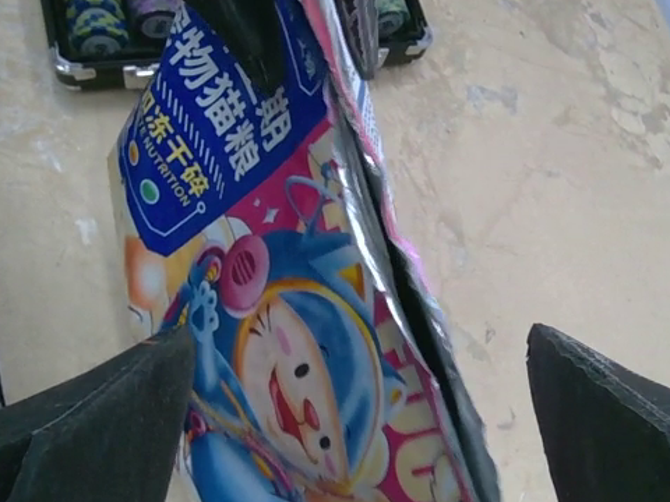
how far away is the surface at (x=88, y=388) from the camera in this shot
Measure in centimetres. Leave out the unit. 10.1
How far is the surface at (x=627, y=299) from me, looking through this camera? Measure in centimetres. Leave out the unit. 53.3
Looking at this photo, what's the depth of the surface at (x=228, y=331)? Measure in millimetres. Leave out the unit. 244
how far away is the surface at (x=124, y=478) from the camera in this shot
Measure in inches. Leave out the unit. 4.2
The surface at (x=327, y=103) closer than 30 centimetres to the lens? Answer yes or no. Yes.
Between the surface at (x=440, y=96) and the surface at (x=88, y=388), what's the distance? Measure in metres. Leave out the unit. 0.494
